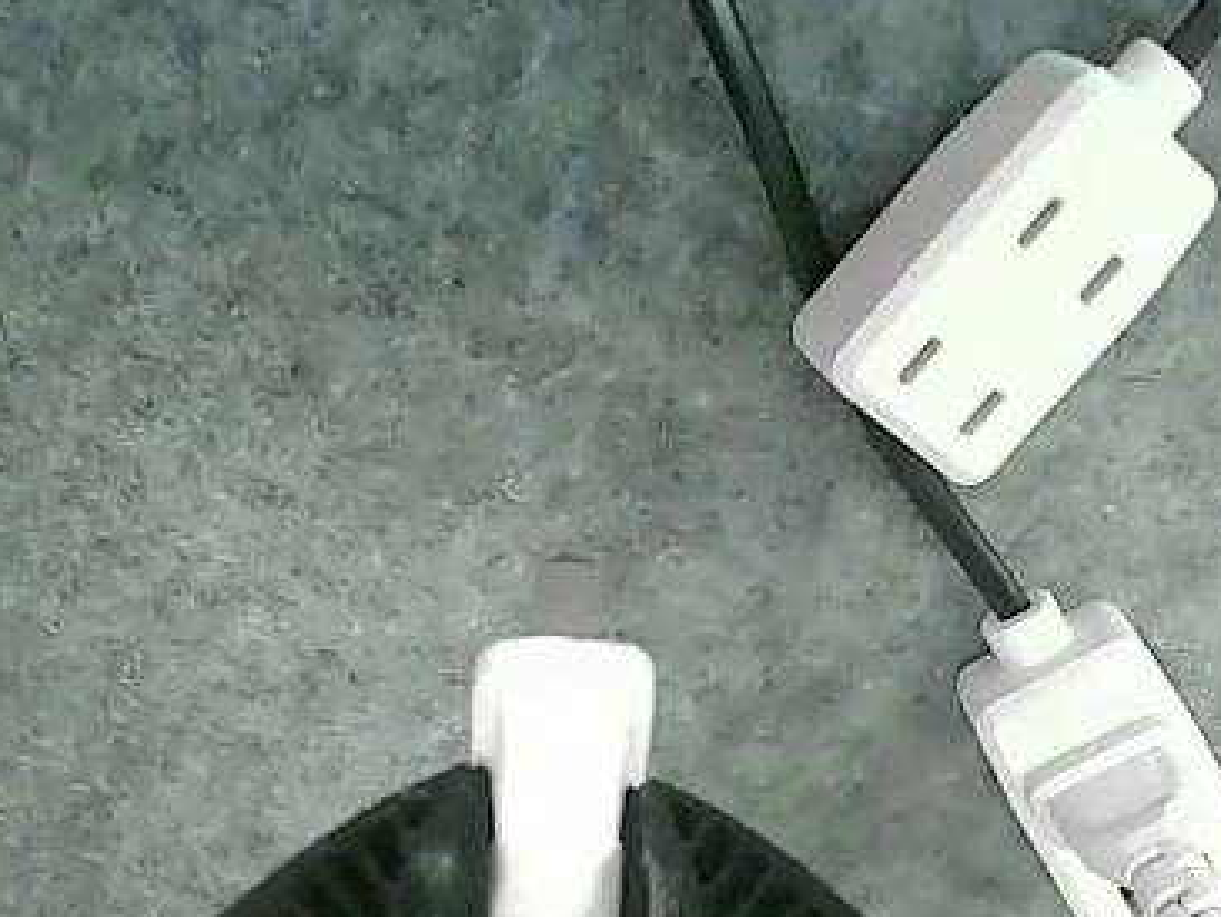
Can the hand, opened 80mm, get around the white connector seen at column 1031, row 239? Return a boolean.
Answer: true
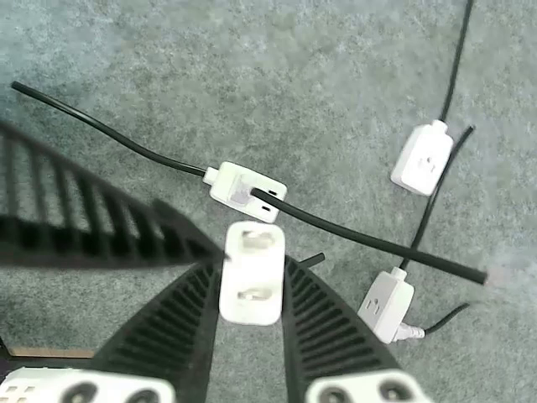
Can the hand, opened 20mm, get around the white plug seen at column 422, row 161? Return a boolean.
Answer: false
